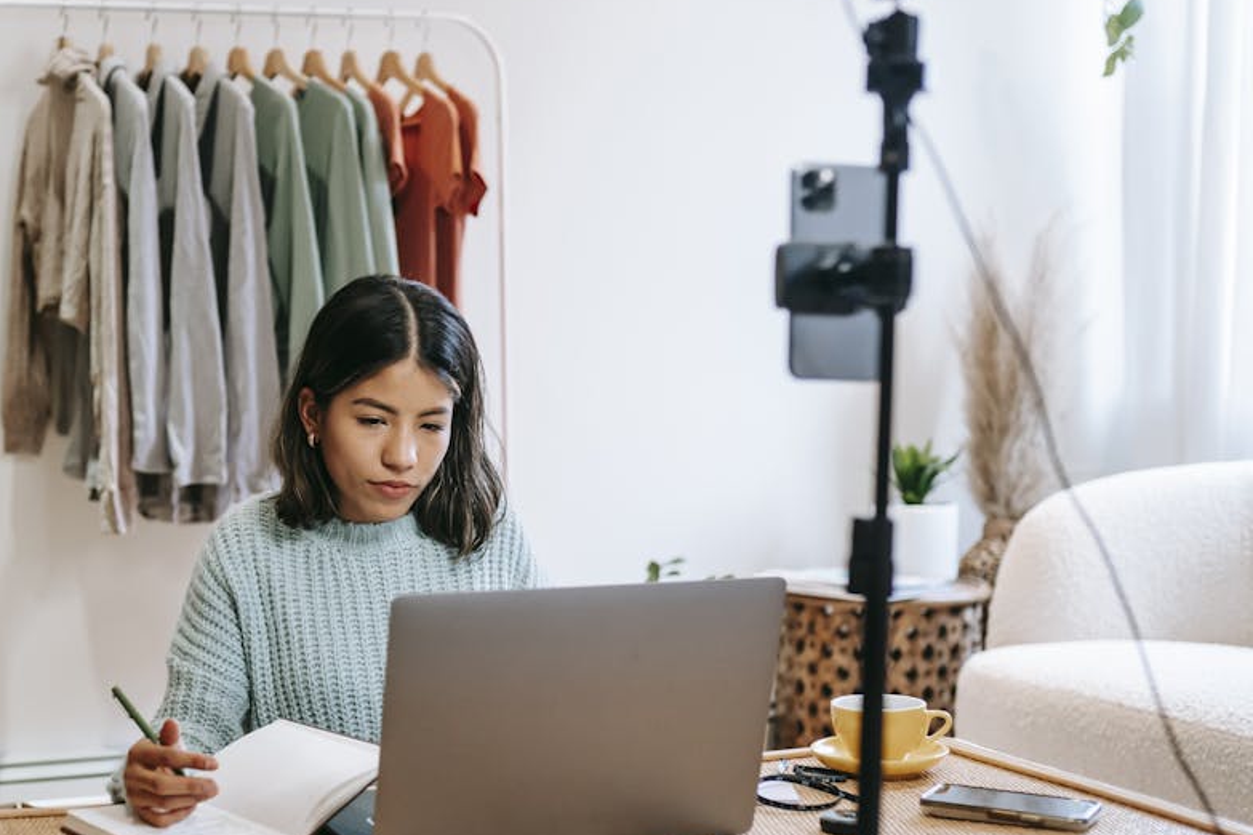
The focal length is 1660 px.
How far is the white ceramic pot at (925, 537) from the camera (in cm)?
354.5
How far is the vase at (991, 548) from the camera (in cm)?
368.6
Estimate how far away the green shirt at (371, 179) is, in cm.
312.3
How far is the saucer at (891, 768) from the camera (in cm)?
169.1
